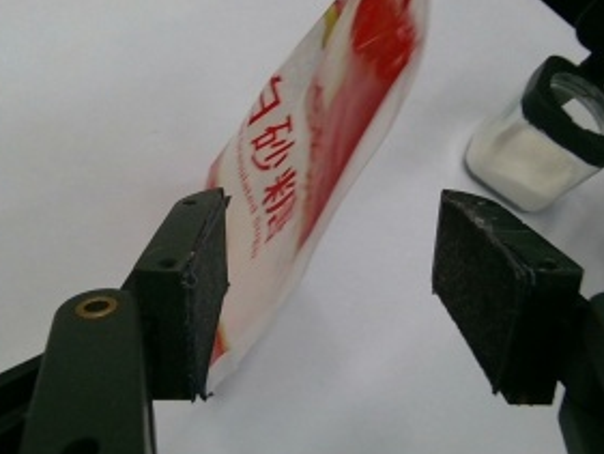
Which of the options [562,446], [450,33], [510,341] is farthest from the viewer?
[450,33]

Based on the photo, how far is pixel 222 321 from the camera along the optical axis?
6.91 inches

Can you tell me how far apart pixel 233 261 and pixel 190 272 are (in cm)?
10.5

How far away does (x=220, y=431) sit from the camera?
0.220 m

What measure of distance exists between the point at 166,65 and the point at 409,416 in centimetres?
26.9

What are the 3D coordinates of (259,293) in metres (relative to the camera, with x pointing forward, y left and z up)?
(0.170, 0.016, -0.024)

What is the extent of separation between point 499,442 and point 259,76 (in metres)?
0.285

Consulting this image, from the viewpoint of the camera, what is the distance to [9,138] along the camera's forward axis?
0.251m

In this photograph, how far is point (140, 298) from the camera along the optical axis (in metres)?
0.074

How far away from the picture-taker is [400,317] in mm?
288

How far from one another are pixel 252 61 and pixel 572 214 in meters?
0.288

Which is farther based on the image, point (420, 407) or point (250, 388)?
point (420, 407)

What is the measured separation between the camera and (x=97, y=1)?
322mm

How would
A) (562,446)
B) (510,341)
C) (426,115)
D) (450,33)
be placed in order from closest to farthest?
(510,341)
(562,446)
(426,115)
(450,33)

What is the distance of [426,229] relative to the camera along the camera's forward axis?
0.328 m

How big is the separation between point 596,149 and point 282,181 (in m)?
0.237

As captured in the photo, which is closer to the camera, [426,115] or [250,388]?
[250,388]

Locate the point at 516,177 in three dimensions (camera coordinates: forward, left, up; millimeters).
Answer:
(344, -156, 36)

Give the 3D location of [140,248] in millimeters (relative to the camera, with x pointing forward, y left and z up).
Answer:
(249, 87, -12)

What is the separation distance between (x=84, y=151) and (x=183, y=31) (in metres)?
0.130

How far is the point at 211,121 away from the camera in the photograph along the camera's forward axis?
1.004 feet

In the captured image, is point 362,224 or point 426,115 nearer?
point 362,224

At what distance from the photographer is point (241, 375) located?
9.28 inches
